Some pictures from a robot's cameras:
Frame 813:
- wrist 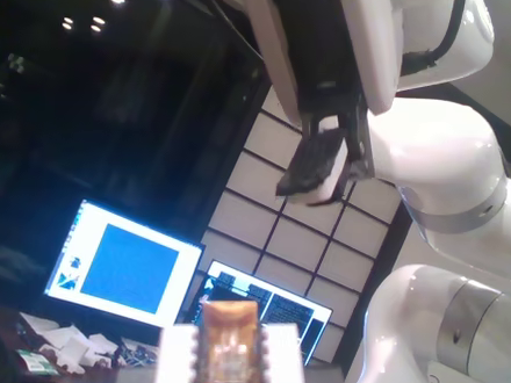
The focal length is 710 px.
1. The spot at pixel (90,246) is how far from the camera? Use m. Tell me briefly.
2.17 m from the camera.
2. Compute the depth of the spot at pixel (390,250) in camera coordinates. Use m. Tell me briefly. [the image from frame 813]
About 3.38 m from the camera.
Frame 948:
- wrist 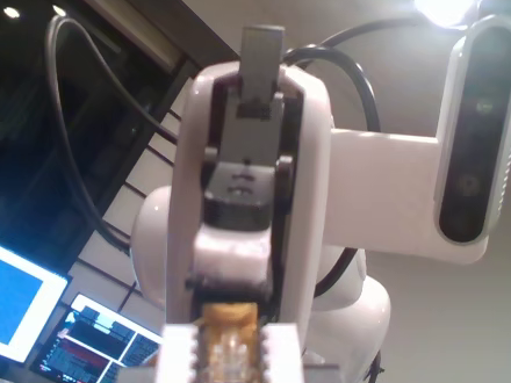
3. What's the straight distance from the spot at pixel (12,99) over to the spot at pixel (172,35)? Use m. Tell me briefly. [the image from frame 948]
Around 0.79 m.
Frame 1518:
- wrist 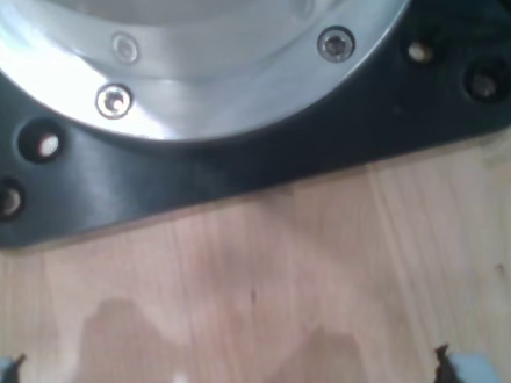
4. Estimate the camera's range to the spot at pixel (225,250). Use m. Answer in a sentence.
It's roughly 0.18 m from the lens.
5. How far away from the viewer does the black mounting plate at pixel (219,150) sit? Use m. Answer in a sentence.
That's 0.17 m.
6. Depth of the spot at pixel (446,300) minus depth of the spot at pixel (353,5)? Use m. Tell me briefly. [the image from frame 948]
0.55 m.
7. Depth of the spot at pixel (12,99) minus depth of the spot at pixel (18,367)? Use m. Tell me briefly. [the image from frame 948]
About 0.59 m further away.
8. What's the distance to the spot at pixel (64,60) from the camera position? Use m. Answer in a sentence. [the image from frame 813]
I'd say 2.70 m.
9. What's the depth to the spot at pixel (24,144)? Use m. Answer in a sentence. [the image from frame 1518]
The camera is 0.18 m from the spot at pixel (24,144).
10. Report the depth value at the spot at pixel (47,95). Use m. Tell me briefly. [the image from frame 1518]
0.17 m.
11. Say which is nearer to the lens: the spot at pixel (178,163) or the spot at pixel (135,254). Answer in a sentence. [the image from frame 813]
The spot at pixel (135,254) is the nearer one.
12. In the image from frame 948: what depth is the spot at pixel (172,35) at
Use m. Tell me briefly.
Around 3.23 m.
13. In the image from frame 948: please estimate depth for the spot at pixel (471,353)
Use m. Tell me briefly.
3.23 m, roughly.
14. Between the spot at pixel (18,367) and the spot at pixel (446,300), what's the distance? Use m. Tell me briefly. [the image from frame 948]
Best guess: 2.01 m.
